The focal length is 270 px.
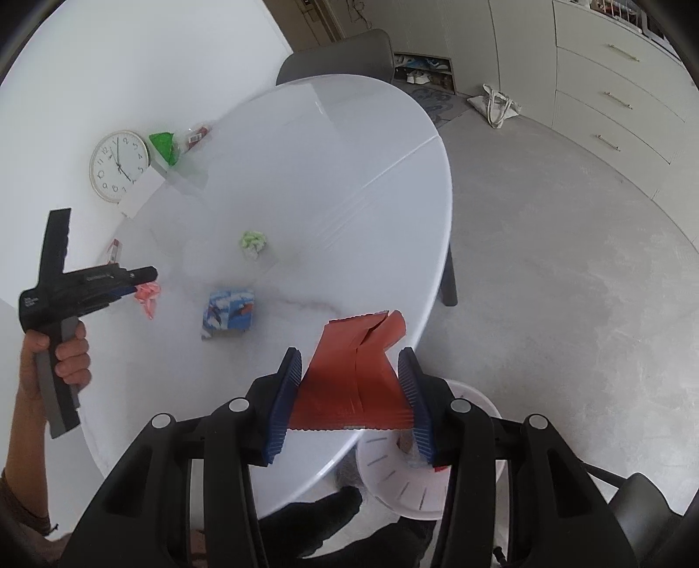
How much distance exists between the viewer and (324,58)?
2.114 feet

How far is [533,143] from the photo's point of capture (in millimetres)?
1139

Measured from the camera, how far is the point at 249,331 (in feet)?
1.00

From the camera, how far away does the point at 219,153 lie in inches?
23.61

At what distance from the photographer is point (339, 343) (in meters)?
0.12

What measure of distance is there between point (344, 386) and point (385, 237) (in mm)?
219

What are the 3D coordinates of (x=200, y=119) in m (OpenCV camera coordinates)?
(-0.530, -0.603, 0.722)

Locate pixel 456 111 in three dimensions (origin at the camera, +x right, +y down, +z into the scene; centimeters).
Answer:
(74.3, -121.4, 146.0)

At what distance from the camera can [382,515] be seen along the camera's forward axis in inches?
28.25

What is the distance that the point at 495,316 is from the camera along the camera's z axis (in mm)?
895

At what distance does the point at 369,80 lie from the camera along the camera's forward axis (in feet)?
1.65

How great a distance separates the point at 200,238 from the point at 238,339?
24.1cm

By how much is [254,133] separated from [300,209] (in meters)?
0.38

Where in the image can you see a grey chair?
(341, 55)

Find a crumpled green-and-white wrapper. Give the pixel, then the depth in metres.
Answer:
(254, 243), 0.367 metres

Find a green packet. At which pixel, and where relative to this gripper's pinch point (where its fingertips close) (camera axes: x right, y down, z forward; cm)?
(164, 147), offset (-63.2, -52.0, 54.1)

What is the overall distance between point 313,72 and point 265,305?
0.82 m

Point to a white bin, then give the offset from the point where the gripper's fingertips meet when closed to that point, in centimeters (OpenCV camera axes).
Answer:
[406, 476], offset (12.2, 36.3, 33.1)

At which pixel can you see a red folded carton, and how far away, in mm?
(354, 376), 103 mm

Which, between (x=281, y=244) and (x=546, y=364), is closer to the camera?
(x=281, y=244)

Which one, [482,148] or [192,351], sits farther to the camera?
[482,148]

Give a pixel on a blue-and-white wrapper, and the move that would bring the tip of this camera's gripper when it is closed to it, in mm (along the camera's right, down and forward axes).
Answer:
(228, 313), offset (-140, -8, 162)

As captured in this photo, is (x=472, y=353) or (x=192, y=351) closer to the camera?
(x=192, y=351)
